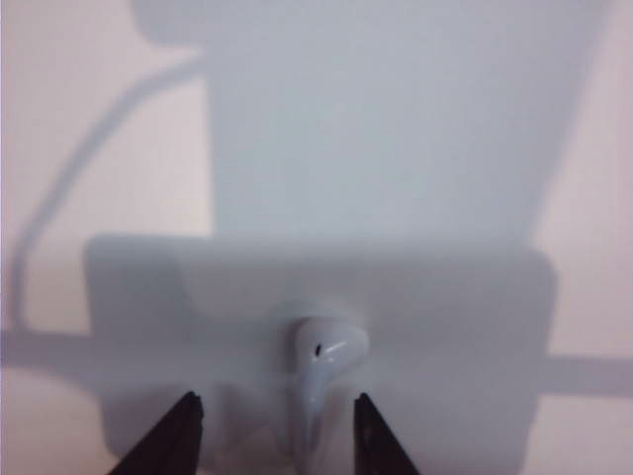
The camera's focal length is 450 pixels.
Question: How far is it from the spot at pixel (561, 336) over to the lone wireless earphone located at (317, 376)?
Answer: 0.060 meters

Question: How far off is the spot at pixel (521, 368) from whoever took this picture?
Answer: 0.112 meters

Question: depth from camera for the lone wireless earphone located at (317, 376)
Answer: 0.107 meters

